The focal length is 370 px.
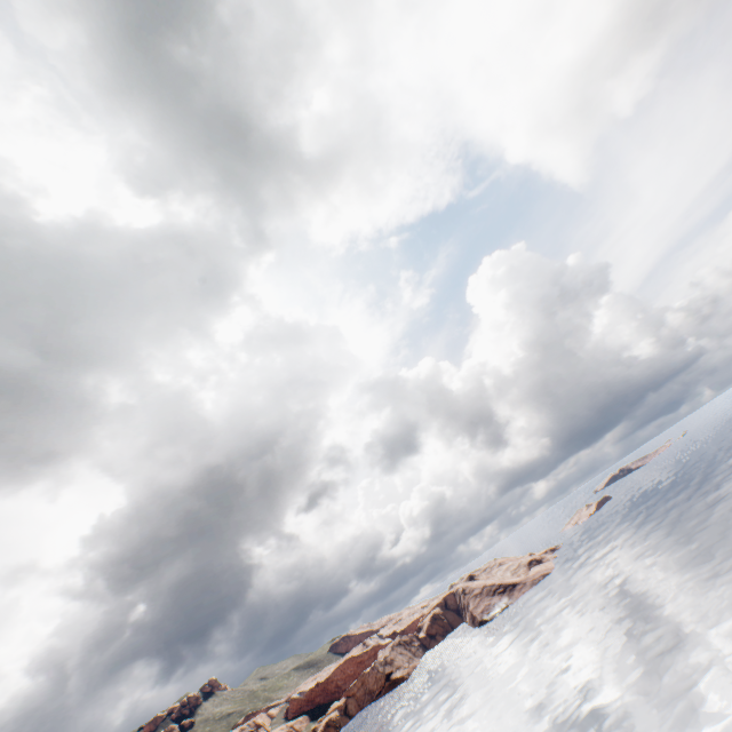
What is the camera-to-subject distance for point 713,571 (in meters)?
50.0

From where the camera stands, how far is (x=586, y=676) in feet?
151

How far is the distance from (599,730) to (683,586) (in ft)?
89.7

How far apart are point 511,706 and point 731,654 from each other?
100 feet

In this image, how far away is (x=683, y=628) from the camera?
42.3 m

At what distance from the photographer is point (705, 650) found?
3666cm

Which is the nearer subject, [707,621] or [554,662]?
[707,621]

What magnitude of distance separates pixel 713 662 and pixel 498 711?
3143cm

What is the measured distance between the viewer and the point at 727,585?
44.6 metres

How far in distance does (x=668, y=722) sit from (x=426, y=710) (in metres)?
56.8

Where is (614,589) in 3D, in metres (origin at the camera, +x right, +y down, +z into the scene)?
(45.41, 40.82, 66.81)

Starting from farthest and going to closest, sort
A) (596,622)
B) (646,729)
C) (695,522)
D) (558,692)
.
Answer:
(695,522), (596,622), (558,692), (646,729)

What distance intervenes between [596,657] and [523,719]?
12674mm

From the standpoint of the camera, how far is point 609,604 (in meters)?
62.3

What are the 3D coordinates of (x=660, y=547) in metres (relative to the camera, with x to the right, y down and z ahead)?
(57.74, 35.54, 71.75)

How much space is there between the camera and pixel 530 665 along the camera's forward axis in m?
60.2

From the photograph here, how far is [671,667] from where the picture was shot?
3747 centimetres

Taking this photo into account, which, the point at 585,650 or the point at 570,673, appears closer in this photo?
the point at 570,673

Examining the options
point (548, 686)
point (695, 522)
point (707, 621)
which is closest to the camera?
point (707, 621)

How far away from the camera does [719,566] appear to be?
49938 millimetres

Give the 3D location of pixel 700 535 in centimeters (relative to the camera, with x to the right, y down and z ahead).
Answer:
(5861, 2976, 6412)

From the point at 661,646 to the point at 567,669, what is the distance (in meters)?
14.7
